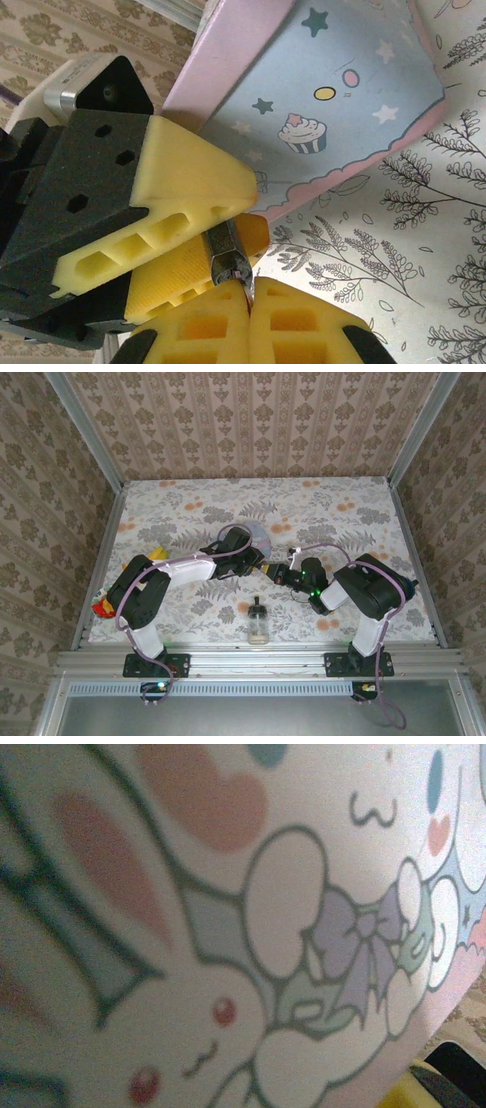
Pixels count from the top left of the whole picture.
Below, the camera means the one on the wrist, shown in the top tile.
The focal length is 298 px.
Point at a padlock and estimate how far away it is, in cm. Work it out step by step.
Position in the image: (228, 253)
Edge pixels: (212, 273), (249, 260)
Size in the image = sqrt((249 - 212)^2 + (273 - 260)^2) = 39 px
Real size: about 1.2 cm
Depth = focal length * real size / size in the image = 298 * 1.2 / 39 = 9.2 cm
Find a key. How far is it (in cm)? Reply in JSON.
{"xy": [246, 290], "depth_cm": 8.2}
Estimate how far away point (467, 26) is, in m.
0.118
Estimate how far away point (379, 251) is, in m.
0.125
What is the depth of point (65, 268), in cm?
7.9
